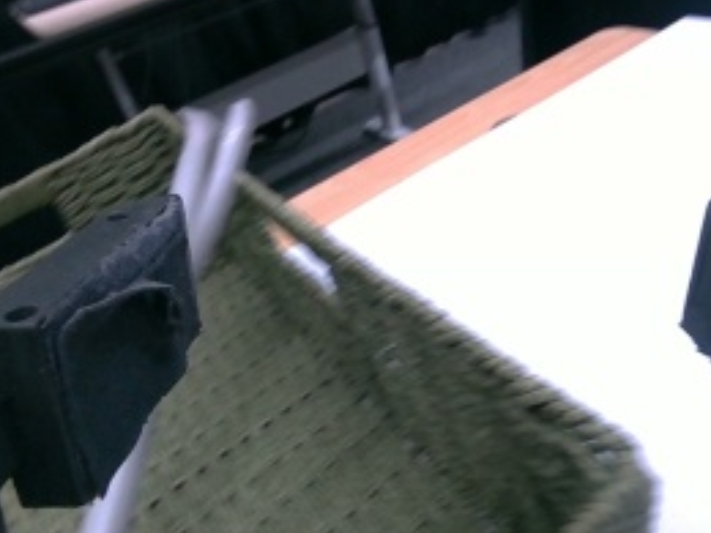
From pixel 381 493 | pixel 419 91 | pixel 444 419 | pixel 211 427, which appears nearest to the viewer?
pixel 444 419

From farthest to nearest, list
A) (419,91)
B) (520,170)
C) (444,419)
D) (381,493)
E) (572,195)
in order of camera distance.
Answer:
(419,91), (520,170), (572,195), (381,493), (444,419)

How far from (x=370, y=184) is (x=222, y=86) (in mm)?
1410

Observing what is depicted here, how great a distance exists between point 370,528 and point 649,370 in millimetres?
155

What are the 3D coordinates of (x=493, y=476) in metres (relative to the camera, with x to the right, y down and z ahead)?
(0.050, 0.076, 0.212)

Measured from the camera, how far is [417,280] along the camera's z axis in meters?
0.389

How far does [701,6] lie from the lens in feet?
3.280

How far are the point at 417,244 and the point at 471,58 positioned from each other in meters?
2.224

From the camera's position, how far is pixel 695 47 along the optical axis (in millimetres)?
564

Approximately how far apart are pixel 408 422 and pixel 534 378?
5.16 inches

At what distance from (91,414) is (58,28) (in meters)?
1.268

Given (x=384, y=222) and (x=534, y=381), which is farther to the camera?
(x=384, y=222)

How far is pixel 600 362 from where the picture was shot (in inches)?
11.73

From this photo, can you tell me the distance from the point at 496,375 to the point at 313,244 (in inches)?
4.15

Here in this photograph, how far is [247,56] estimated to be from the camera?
1.809m

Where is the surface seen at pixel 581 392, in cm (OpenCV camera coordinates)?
(11.2, 6.2, 28.7)

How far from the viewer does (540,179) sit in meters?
0.449

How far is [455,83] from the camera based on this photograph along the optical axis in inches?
88.97

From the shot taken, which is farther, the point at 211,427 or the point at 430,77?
the point at 430,77

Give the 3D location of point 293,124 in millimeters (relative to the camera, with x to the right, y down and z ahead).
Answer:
(-231, -544, 2280)

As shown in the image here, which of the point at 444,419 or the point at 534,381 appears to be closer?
the point at 534,381

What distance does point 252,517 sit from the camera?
278 mm

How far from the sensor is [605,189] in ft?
1.360
